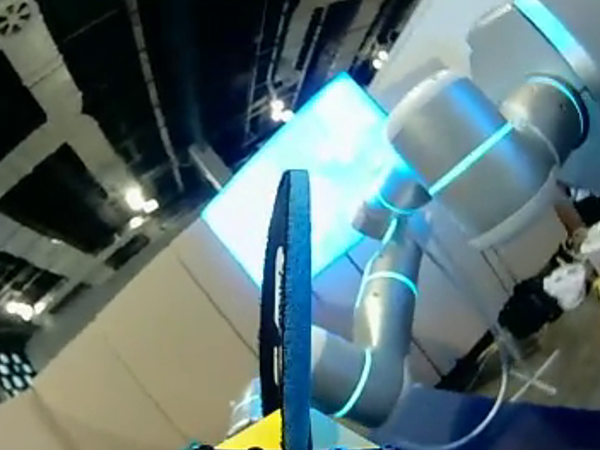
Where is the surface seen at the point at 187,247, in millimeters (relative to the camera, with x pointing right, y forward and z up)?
(-698, 2164, -127)

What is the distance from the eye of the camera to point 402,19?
578.1cm

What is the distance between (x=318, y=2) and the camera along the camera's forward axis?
4736 mm

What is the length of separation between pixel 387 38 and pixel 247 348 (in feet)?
21.252

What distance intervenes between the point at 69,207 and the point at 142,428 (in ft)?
13.994

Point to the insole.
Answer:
(293, 298)

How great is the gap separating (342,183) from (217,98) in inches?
178.31

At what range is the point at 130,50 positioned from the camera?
3759 mm

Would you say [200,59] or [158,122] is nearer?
[200,59]

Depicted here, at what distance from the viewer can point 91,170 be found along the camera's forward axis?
181.69 inches

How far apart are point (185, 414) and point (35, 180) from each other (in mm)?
4098

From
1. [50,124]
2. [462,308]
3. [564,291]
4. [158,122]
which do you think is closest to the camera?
[564,291]

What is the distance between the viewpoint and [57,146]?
12.607ft

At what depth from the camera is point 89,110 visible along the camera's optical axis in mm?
3969

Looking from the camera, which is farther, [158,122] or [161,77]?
[158,122]

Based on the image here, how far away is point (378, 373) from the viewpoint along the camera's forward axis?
1.441 ft

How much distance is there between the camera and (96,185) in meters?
5.000

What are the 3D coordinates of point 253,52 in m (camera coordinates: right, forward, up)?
(-0.706, 5.145, 2.700)
